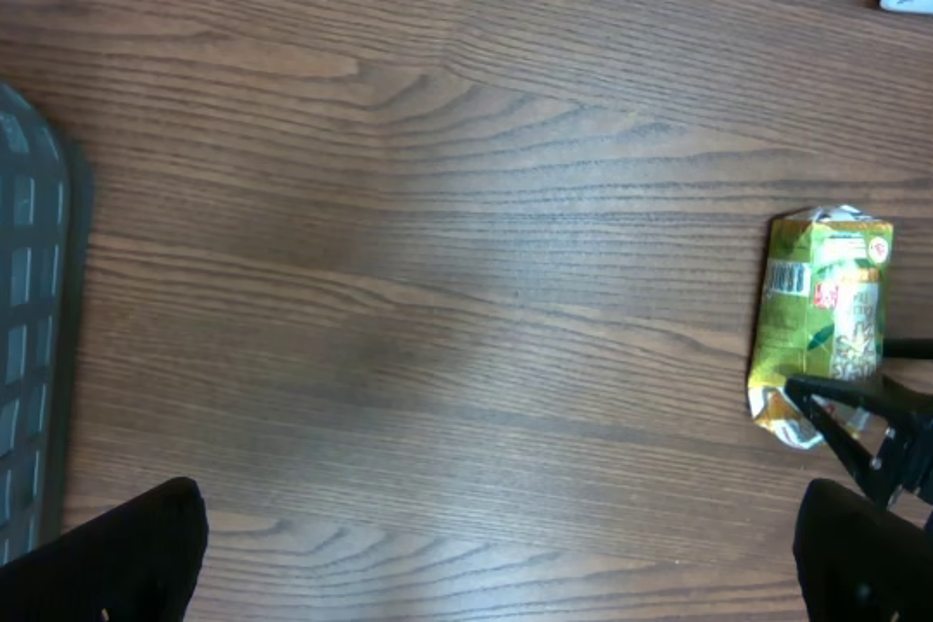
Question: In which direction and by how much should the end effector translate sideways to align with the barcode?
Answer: Right by 7.0 inches

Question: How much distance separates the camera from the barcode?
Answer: 13.1 inches

